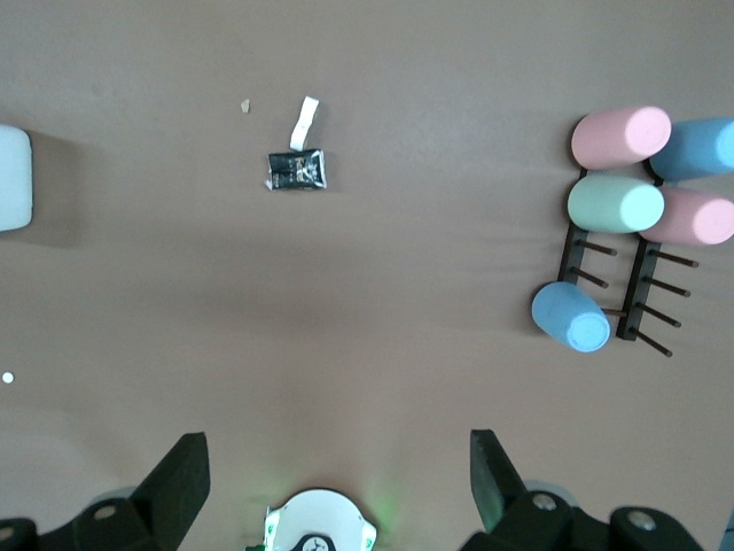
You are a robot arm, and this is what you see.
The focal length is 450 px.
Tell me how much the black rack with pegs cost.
I can't tell the rack's price from the photo.
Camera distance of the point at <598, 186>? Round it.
56 centimetres
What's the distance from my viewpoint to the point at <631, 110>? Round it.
50 centimetres
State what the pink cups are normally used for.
Holding drinks
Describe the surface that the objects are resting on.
The objects are on a plain, smooth, greyish-beige surface.
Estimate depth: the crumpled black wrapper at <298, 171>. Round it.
61 centimetres
